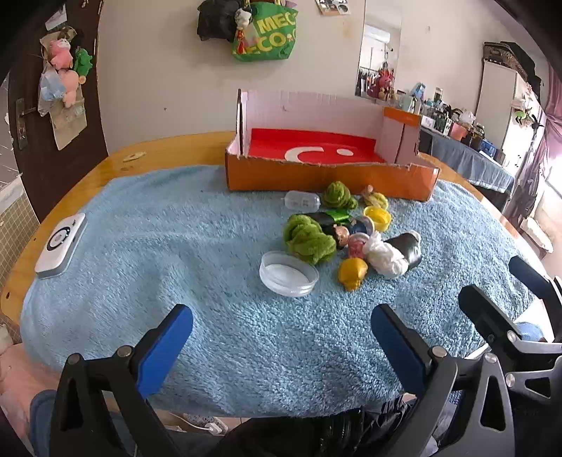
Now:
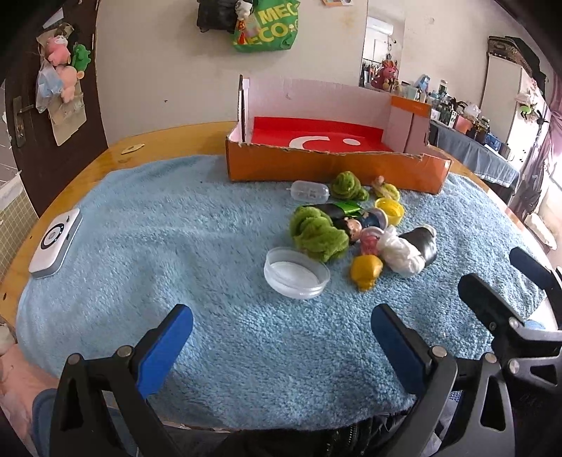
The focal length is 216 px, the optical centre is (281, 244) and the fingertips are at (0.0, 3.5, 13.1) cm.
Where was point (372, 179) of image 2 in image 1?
[362, 188]
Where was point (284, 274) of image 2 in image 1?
[278, 275]
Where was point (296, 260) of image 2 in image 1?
[288, 263]
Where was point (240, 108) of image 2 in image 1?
[238, 120]
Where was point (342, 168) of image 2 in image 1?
[334, 179]
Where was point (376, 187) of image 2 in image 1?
[365, 196]
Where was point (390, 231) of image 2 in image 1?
[375, 237]
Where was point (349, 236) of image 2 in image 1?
[336, 241]
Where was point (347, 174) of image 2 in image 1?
[337, 185]
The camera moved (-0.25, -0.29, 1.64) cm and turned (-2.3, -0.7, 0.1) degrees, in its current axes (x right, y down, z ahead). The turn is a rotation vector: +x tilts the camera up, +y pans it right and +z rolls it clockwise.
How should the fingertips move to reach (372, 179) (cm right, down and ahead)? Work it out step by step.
In image 1: (362, 188)
Lens distortion: small
With the camera's turn undone = (362, 188) rotated by (2.3, 0.7, -0.1) degrees = (366, 178)
Parallax in x = 366 - 372 = -6 px, too small to triangulate
Estimated depth ≈ 21.9 cm
Right of the camera ≈ 10.1 cm
Down from the camera ≈ -7.3 cm
Offset = (right, down, depth) - fingertips = (10.1, -7.3, 21.9) - (0.0, 3.5, 13.1) = (10.1, -10.8, 8.8) cm
Between the fingers? no
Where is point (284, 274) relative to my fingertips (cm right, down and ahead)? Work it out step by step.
In image 1: (278, 275)
Lens distortion: small
With the camera's turn undone = (278, 275) rotated by (2.3, 0.7, -0.1) degrees = (281, 266)
Parallax in y = 266 - 274 = -8 px, too small to triangulate
Estimated depth ≈ 13.5 cm
Right of the camera = (x - centre x) * depth / focal length = (284 - 281) * 13.5 / 216 = 0.2 cm
Down from the camera = (y - centre y) * depth / focal length = (274 - 244) * 13.5 / 216 = 1.9 cm
Offset = (right, down, depth) - fingertips = (0.2, 1.9, 13.5) - (0.0, 3.5, 13.1) = (0.2, -1.6, 0.4) cm
Between the fingers? maybe
